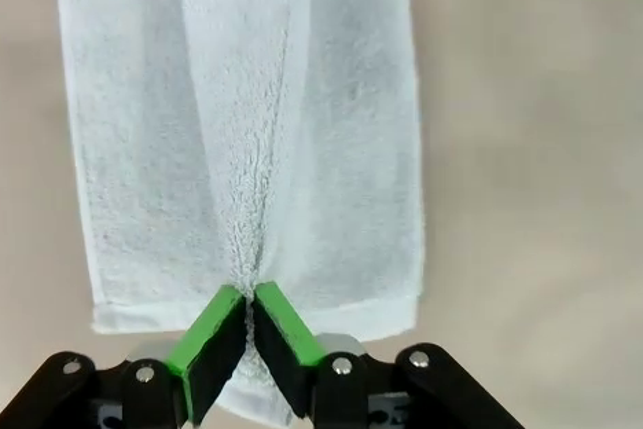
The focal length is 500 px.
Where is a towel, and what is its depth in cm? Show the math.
Position in the image: (234, 0)
Opposite edges: (67, 93), (415, 81)
Size in pixels = √((415 − 67)² + (93 − 81)²) = 348 px
Real size ≈ 17.9 cm
Depth = focal length × real size / size in pixels = 500 × 17.9 / 348 = 25.7 cm
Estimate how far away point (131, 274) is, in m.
0.263
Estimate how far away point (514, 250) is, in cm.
25.5
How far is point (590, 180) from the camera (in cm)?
24.6
